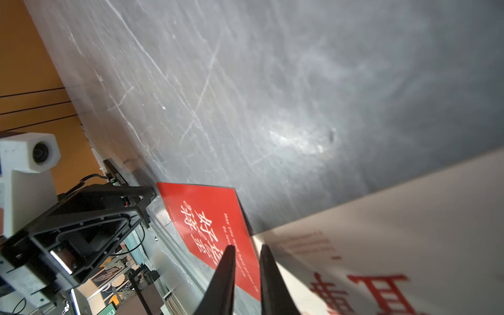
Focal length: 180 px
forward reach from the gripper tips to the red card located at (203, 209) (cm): 4.4
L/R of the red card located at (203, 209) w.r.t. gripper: left
